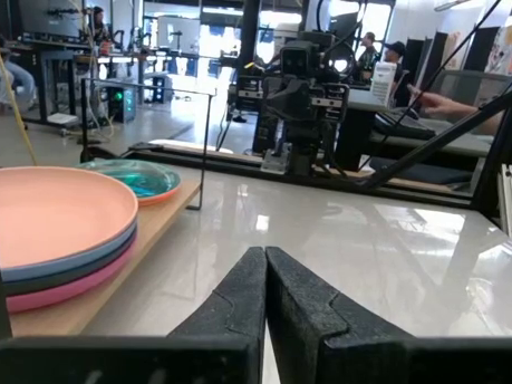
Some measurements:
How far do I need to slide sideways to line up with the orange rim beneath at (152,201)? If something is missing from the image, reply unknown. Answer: Left 11.3 centimetres
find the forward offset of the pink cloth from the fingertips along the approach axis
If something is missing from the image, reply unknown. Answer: unknown
